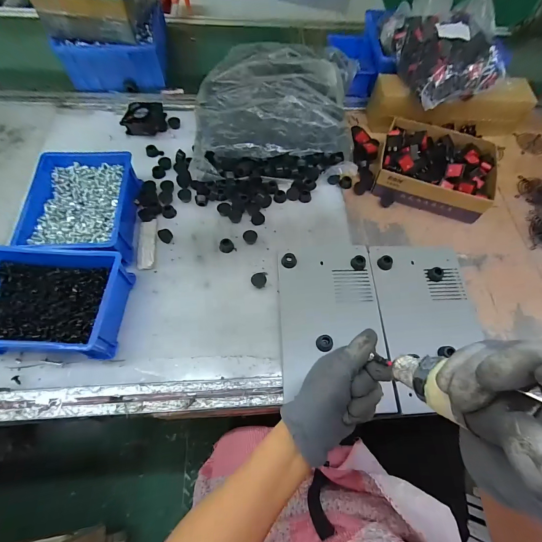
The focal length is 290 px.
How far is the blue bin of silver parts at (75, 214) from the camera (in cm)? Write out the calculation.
Endpoints: (19, 215), (136, 215)
Physical size ≈ 19.7 cm
Apparent size = 136 - 19 = 117 px
Distance = focal length * physical size / apparent size = 290 * 19.7 / 117 = 48.8 cm
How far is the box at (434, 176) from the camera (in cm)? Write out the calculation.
Endpoints: (381, 157), (496, 185)
Physical size ≈ 22.6 cm
Apparent size = sqrt((496 - 381)^2 + (185 - 157)^2) = 118 px
Distance = focal length * physical size / apparent size = 290 * 22.6 / 118 = 55.5 cm
